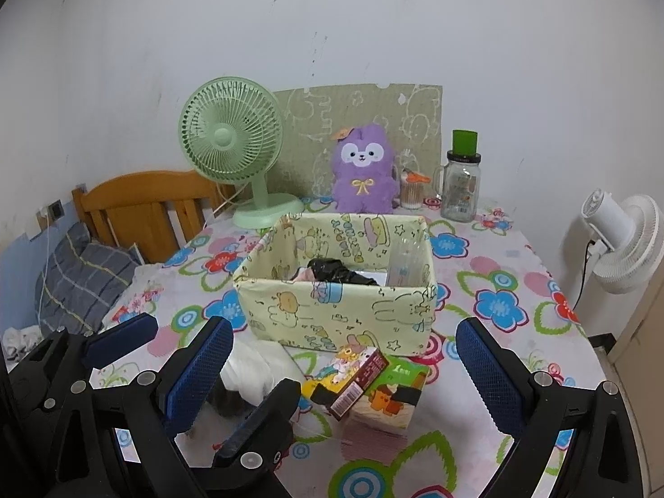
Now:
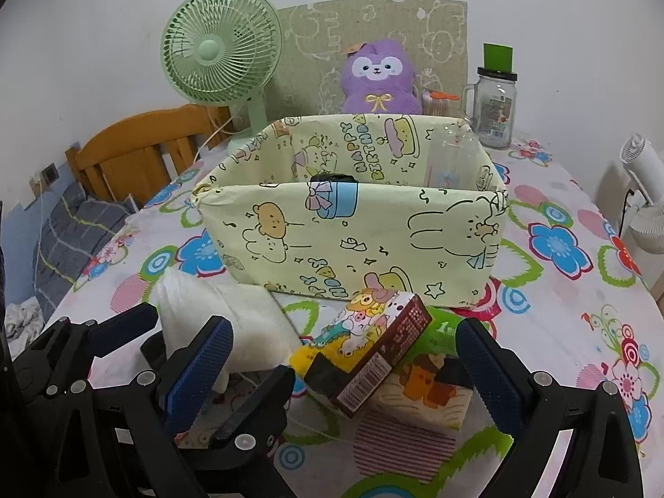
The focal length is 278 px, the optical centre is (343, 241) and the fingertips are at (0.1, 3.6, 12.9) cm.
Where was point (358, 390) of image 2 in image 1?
[343, 403]
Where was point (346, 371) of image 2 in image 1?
[335, 392]
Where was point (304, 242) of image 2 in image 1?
[308, 315]
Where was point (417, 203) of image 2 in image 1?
[377, 296]
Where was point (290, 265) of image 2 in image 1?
[298, 329]
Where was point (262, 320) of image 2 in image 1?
[280, 365]
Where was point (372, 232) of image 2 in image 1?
[351, 311]
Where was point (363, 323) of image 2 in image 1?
[346, 365]
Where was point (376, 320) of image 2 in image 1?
[353, 363]
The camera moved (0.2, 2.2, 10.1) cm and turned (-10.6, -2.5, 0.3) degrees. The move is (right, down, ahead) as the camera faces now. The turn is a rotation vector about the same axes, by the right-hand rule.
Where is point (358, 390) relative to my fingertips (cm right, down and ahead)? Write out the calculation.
Same point in image 1: (343, 403)
Lens distortion: too large to triangulate
Depth ~ 11.9 cm
Right of the camera ~ 0.7 cm
Down from the camera ~ 7.2 cm
Offset = (right, down, depth) - fingertips = (0.7, 7.2, 11.9) - (0.1, 3.6, 12.9) = (0.6, 3.6, -1.0) cm
Would the fingertips close on that exact spot? no
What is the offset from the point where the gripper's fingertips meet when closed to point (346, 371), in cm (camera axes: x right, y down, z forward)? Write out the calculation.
Same point in image 1: (335, 392)
Lens distortion: too large to triangulate
Depth ~ 12.4 cm
Right of the camera ~ 0.1 cm
Down from the camera ~ 6.3 cm
Offset = (right, down, depth) - fingertips = (0.1, 6.3, 12.4) - (0.1, 3.6, 12.9) = (0.0, 2.7, -0.5) cm
Would the fingertips close on that exact spot? no
